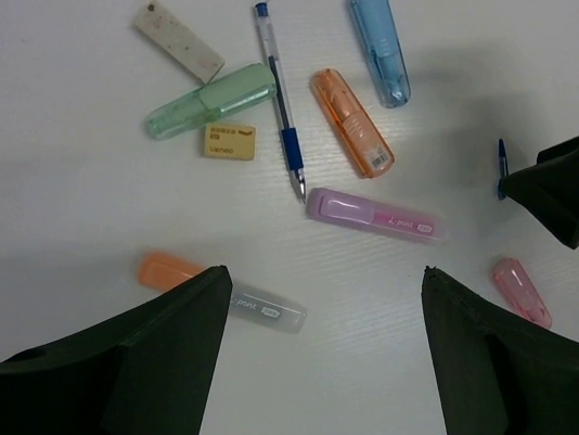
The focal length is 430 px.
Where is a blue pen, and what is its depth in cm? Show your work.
Position in the image: (290, 139)
Edges: (259, 4), (304, 203)
Size in the image = √((304 - 259)² + (203 - 4)²) = 204 px
Physical size ≈ 13.7 cm
Depth = focal length · physical size / size in the image = 430 · 13.7 / 204 = 28.9 cm
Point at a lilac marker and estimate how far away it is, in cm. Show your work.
Position in the image: (329, 206)
Edges: (374, 231), (381, 203)
Size in the image = √((381 - 374)² + (231 - 203)²) = 29 px
Physical size ≈ 2.1 cm
Depth = focal length · physical size / size in the image = 430 · 2.1 / 29 = 31.1 cm
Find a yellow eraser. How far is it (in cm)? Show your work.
Position in the image: (227, 141)
Edges: (205, 139), (254, 143)
Size in the image = √((254 - 205)² + (143 - 139)²) = 49 px
Physical size ≈ 3.1 cm
Depth = focal length · physical size / size in the image = 430 · 3.1 / 49 = 27.2 cm
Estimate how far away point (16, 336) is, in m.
0.262
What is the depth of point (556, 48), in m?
0.368
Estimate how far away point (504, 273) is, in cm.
36.6
